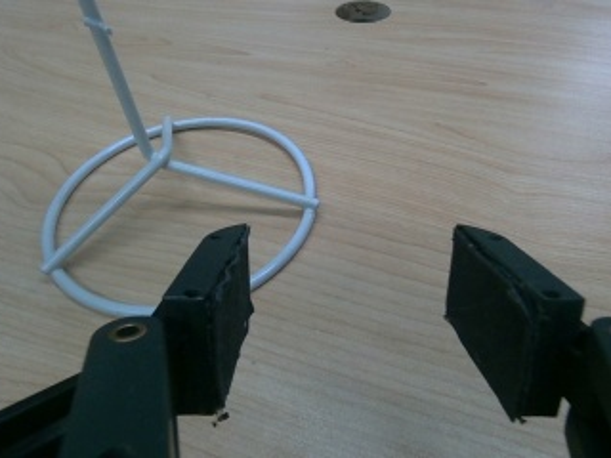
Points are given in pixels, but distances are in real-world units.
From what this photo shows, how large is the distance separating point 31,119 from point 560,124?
33.3 centimetres

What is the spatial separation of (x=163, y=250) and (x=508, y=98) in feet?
0.750

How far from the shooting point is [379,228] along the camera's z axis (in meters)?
0.196

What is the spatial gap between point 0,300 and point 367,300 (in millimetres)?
157

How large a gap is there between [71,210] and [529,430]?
223mm

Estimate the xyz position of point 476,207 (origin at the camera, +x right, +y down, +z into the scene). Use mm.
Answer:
(84, -11, 201)

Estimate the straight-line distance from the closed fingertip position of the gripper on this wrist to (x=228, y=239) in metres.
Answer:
0.034

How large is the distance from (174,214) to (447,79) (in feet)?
0.664

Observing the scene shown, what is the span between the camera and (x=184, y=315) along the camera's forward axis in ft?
0.230

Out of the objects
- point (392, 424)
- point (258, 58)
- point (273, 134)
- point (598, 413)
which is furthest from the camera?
point (258, 58)

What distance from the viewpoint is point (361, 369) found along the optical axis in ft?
0.494

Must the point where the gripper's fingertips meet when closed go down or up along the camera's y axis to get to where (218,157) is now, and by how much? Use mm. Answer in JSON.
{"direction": "up", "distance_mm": 47}

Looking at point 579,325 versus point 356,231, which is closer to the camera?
point 579,325

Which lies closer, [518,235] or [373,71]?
[518,235]

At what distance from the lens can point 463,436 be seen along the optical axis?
13.4 centimetres

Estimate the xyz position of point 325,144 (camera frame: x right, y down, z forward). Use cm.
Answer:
(1.2, -4.9, 24.1)

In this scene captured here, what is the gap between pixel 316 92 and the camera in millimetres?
278

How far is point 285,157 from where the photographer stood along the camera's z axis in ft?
0.764

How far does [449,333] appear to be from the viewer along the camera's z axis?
6.21 inches

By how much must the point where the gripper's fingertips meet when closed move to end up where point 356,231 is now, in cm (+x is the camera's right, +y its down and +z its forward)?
(1.3, -0.5, 8.2)

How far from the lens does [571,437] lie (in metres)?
0.067

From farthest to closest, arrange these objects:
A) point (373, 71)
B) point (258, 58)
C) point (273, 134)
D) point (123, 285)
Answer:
point (258, 58) → point (373, 71) → point (273, 134) → point (123, 285)

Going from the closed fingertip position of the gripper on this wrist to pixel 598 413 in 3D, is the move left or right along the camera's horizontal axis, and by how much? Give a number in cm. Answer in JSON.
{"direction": "right", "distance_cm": 3.3}

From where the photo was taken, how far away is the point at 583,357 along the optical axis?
0.066 metres

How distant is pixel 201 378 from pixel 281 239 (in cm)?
12.3

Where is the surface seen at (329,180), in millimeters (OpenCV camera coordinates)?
(13, -26, 220)
